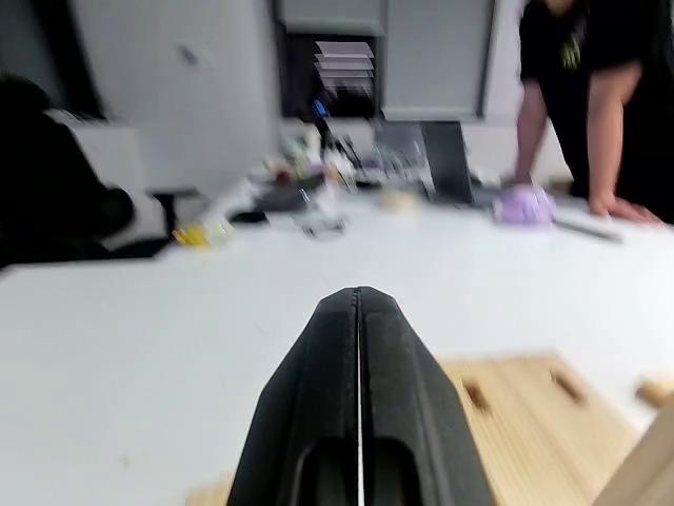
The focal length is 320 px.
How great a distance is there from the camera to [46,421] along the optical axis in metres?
0.273

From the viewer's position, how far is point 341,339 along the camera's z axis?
0.072 m

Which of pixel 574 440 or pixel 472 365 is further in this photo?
pixel 472 365

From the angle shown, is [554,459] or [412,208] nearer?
[554,459]

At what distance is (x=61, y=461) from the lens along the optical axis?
241 millimetres

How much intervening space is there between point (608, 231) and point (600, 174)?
0.273m

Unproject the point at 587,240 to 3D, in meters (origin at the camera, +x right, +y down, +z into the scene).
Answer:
(0.526, -0.074, 0.709)

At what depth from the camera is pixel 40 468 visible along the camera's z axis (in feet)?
0.770

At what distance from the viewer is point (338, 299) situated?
8.7 centimetres

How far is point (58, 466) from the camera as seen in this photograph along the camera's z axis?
23.7 centimetres

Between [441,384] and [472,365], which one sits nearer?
[441,384]

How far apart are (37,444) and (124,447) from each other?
74 millimetres

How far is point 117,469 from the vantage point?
9.33 inches

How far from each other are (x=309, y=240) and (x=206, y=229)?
206 millimetres

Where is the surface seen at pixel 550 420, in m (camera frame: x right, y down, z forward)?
(0.164, 0.118, 0.261)

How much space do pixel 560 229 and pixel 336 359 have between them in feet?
2.921

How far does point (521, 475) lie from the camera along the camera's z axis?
221 mm

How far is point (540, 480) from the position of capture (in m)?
0.217

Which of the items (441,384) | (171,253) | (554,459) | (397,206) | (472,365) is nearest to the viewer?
(441,384)

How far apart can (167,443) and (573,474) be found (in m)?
0.302

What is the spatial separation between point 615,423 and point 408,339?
0.961 ft

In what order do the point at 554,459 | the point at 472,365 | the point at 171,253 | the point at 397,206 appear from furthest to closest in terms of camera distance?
the point at 397,206
the point at 171,253
the point at 472,365
the point at 554,459

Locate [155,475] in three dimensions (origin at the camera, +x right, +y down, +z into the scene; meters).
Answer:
(-0.141, 0.147, 0.233)
